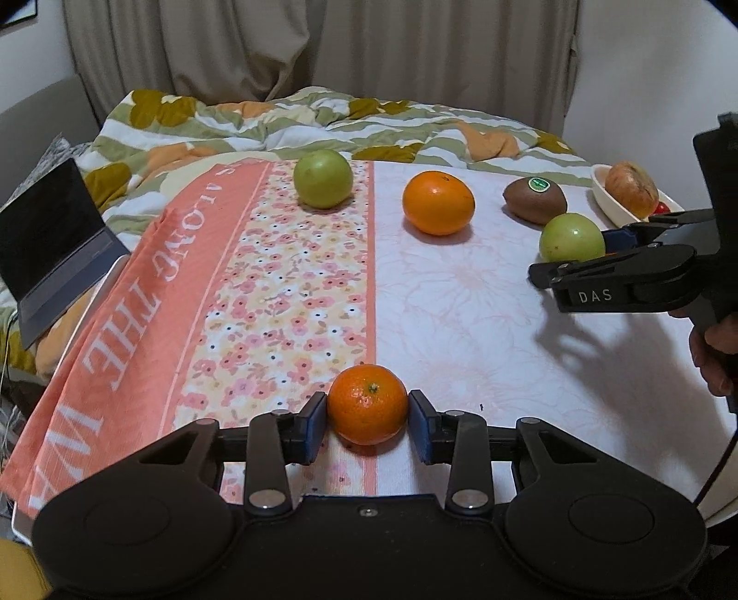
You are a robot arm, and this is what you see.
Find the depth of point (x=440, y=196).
24.0 cm.
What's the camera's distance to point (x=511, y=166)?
80.8 cm.
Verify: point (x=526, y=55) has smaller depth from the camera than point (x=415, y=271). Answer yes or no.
No.
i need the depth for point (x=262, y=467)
7.3 cm.
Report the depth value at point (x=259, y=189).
30.7 cm.
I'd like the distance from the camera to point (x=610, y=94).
79.9 cm.
